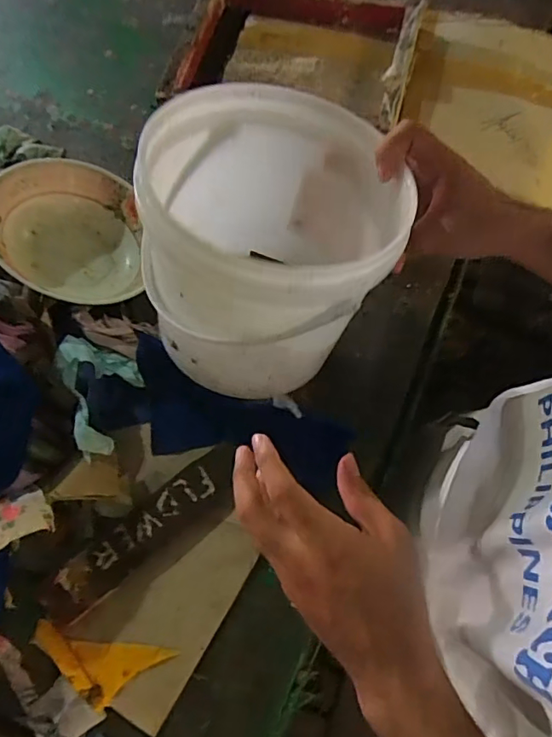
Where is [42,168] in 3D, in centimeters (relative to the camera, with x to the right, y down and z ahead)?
(-26.8, -22.9, 58.9)

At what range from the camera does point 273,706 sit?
49.6 centimetres

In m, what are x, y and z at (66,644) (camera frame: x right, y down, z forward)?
(-0.201, 0.265, 0.495)

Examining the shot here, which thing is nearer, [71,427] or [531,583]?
[531,583]

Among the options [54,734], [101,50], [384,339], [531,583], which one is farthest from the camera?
[101,50]

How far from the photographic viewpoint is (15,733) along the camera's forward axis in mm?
470

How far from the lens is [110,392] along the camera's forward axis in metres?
0.569

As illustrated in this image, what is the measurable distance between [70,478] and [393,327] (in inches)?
15.35

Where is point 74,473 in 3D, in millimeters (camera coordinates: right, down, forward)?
(-191, 100, 488)

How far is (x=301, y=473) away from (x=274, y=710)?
22.7cm

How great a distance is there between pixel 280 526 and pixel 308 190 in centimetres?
30.8

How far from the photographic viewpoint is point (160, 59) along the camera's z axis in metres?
0.785

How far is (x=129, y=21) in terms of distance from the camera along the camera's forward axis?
2.615 ft

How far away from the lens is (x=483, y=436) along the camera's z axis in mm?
486

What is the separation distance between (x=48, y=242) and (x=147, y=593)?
0.411m

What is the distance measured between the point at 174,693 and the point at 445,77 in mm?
853

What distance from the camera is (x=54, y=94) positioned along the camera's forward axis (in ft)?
2.437

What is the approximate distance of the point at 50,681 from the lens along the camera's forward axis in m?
0.497

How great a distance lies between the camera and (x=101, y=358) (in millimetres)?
566

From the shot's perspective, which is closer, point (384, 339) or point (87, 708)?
point (87, 708)

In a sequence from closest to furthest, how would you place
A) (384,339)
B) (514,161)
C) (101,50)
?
1. (384,339)
2. (514,161)
3. (101,50)

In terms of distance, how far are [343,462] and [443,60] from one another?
680 mm

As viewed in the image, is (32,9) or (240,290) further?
(32,9)
